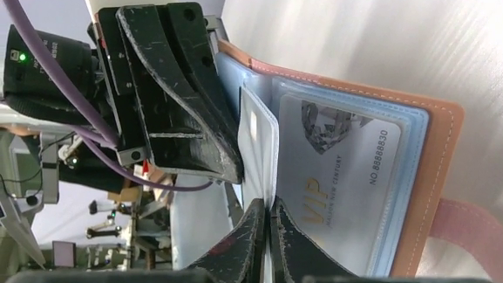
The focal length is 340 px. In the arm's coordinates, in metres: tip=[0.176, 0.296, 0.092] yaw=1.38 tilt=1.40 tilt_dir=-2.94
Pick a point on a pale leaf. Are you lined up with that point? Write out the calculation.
Pale leaf: pixel (260, 143)
Spot straight below the gripper: (313, 208)
Offset right in the image ≈ 0.012 m (measured parallel to the ground, though from here the point appears left of the landing spot)
Offset up in the image ≈ 0.023 m
Image right, in the arm's axes = (cos(yaw), sin(yaw)) = (cos(1.38), sin(1.38)) = (0.190, 0.982)
Image up, in the arm's axes = (-sin(yaw), cos(yaw)) = (-0.982, 0.190)
Move = offset right · image right + offset up · image up = 0.012 · (0.190, 0.982) + 0.023 · (-0.982, 0.190) = (-0.020, 0.016) m
Goal = tip + move = (0.176, 0.296) + (-0.020, 0.016) = (0.156, 0.312) m
Length of the move = √((-0.020)² + 0.016²) = 0.026 m
Lined up (within 0.02 m)? 0.026 ≥ 0.02, so no
